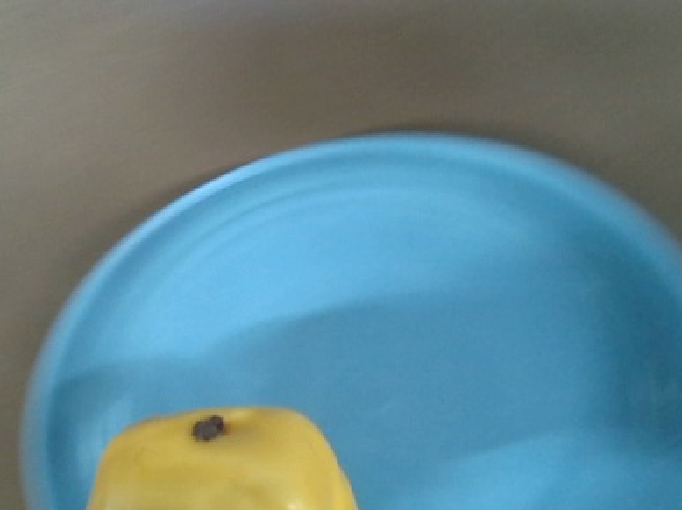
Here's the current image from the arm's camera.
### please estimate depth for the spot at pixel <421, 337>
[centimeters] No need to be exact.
The camera sees the spot at pixel <421, 337> at a depth of 19 centimeters.

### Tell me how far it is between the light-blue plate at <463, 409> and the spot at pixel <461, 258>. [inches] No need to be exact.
In the real scene, the light-blue plate at <463, 409> and the spot at pixel <461, 258> are separated by 2 inches, point to point.

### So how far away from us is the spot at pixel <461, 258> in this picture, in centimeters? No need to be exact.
The spot at pixel <461, 258> lies at roughly 19 centimeters from the camera.

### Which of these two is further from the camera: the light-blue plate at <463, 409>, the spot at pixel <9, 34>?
Ranking the light-blue plate at <463, 409> and the spot at pixel <9, 34> by depth, the farther comes out as the light-blue plate at <463, 409>.

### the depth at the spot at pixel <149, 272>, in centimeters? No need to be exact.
The camera sees the spot at pixel <149, 272> at a depth of 18 centimeters.

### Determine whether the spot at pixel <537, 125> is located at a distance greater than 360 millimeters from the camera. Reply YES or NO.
NO

